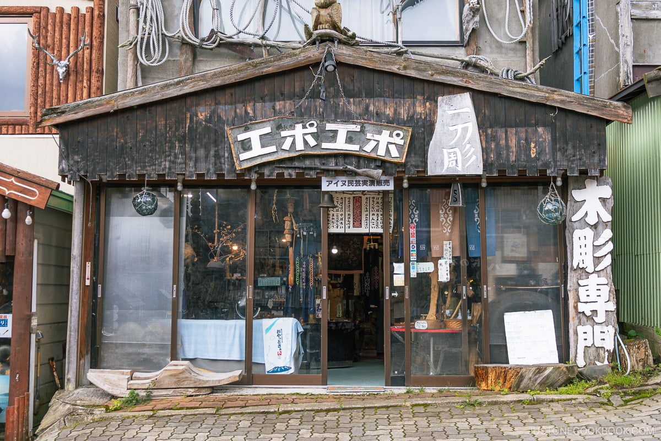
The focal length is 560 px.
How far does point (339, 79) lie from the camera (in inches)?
324

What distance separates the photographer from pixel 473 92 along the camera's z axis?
8141 mm

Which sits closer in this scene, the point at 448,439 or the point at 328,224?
the point at 448,439

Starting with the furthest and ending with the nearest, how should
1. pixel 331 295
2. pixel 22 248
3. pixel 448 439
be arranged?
pixel 331 295
pixel 22 248
pixel 448 439

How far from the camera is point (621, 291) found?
977 cm

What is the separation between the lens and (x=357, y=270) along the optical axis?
12219 mm

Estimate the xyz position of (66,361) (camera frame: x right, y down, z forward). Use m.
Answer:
(-3.87, 2.07, 8.19)

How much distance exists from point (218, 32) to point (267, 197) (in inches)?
140

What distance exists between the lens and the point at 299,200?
8.77 metres

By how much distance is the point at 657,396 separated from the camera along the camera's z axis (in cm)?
743

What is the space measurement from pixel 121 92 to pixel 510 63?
22.6 ft

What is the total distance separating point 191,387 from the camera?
7.99 meters

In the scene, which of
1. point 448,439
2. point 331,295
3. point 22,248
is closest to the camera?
point 448,439

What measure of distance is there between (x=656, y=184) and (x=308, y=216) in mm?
5555

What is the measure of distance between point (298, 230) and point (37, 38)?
6.72 metres

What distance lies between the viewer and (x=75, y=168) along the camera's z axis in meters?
8.19

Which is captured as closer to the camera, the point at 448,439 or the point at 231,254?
the point at 448,439

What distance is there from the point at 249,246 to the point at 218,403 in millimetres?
2343

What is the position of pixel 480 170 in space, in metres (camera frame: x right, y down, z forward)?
(2.16, -0.72, 8.03)

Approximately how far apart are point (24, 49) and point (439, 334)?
31.4ft

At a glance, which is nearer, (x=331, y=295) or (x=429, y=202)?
(x=429, y=202)

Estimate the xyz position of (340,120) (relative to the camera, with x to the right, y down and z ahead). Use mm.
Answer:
(140, -1454, 8125)

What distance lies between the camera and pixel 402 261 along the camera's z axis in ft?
28.2
